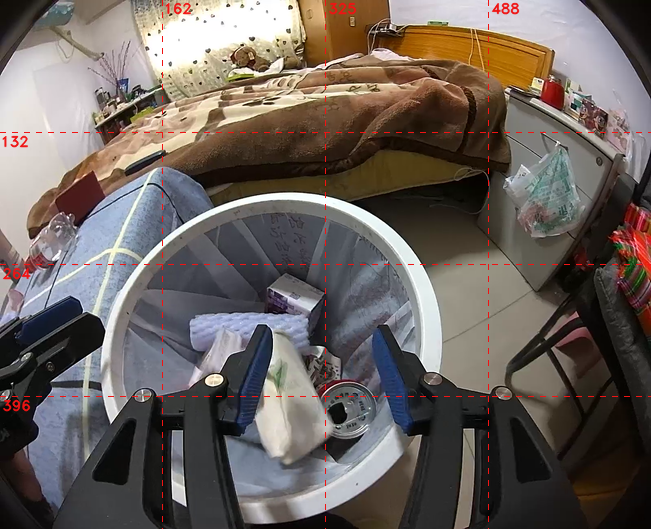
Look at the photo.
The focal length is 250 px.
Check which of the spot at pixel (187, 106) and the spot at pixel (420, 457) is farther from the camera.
In terms of distance to the camera, between the spot at pixel (187, 106) and the spot at pixel (420, 457) the larger belongs to the spot at pixel (187, 106).
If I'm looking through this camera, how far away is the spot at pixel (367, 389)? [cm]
The camera sees the spot at pixel (367, 389) at a depth of 17.6 centimeters.
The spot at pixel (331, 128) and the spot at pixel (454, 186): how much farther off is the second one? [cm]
The distance from the camera to the spot at pixel (454, 186) exceeds that to the spot at pixel (331, 128) by 37.3 centimeters.
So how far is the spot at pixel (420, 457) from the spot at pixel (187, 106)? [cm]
The spot at pixel (420, 457) and the spot at pixel (187, 106) are 155.5 centimeters apart.
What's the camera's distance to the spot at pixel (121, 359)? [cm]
The camera's distance to the spot at pixel (121, 359) comes out to 13.6 centimeters.
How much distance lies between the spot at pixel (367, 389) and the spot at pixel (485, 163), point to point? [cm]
The vector from the spot at pixel (367, 389) to the spot at pixel (485, 163) has a length of 76.9 centimeters.
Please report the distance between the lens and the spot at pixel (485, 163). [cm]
The spot at pixel (485, 163) appears at a camera distance of 60.3 centimeters.
